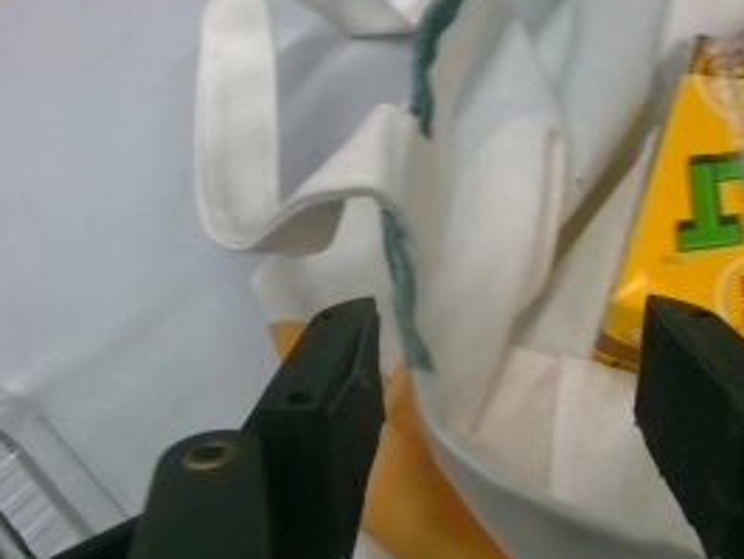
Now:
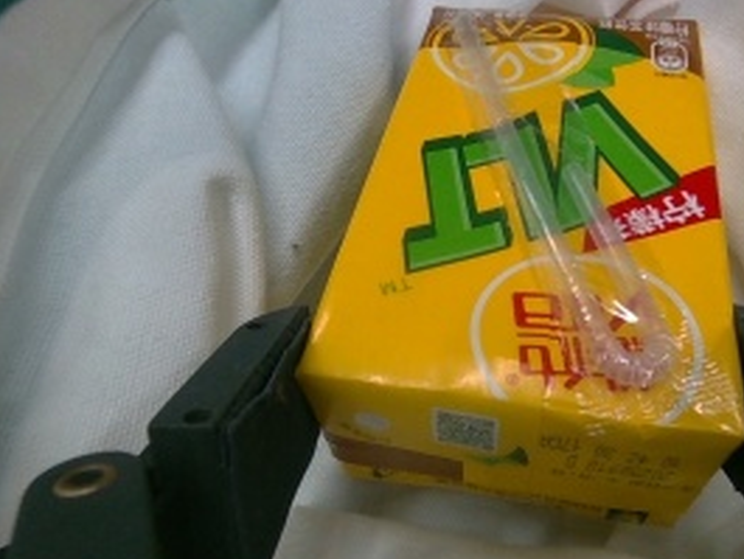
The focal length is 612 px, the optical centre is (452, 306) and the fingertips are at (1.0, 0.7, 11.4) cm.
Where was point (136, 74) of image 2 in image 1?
[493, 45]
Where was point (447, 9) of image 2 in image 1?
[709, 38]
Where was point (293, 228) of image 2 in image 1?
[579, 168]
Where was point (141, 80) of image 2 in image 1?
[498, 50]
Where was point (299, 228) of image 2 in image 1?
[583, 168]
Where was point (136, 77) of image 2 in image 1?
[493, 47]
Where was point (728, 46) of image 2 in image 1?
out of view
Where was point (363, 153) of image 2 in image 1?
[628, 119]
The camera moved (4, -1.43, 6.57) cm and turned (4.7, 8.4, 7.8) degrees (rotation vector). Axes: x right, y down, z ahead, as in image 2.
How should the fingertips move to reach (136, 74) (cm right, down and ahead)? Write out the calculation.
In image 1: (493, 45)
Lens distortion: small
Without the rotation = (493, 45) rotated by (-4.7, -8.4, -7.8) degrees = (372, 104)
Parallax in x = 372 - 136 = 236 px
Pixels from centre = 372 - 452 = -80 px
Depth = (focal length × move right - pixels from centre × move ahead) / parallax = (612 × 4 - (-80) × 6.57) / 236 = (2448 - (-525.6)) / 236 = 2973.6 / 236 = 12.6 cm
Right of the camera = (x - centre x) × depth / focal length = (136 - 452) × 12.6 / 612 = -6.5 cm
Down from the camera = (y - centre y) × depth / focal length = (74 - 306) × 12.6 / 612 = -4.8 cm
Offset = (right, down, depth) - fingertips = (-6.5, -4.8, 12.6) - (1.0, 0.7, 11.4) = (-7.5, -5.5, 1.2) cm
Is that point where the fingertips would close? no
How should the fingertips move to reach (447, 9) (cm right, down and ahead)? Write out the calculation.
In image 1: (709, 38)
Lens distortion: small
Without the rotation = (709, 38) rotated by (-4.7, -8.4, -7.8) degrees = (571, 82)
Parallax in x = 571 - 447 = 124 px
Pixels from centre = 571 - 452 = 119 px
Depth = (focal length × move right - pixels from centre × move ahead) / parallax = (612 × 4 - 119 × 6.57) / 124 = (2448 - 781.83) / 124 = 1666.17 / 124 = 13.4 cm
Right of the camera = (x - centre x) × depth / focal length = (447 - 452) × 13.4 / 612 = -0.1 cm
Down from the camera = (y - centre y) × depth / focal length = (9 - 306) × 13.4 / 612 = -6.5 cm
Offset = (right, down, depth) - fingertips = (-0.1, -6.5, 13.4) - (1.0, 0.7, 11.4) = (-1.1, -7.2, 2.0) cm
Is that point where the fingertips would close? no
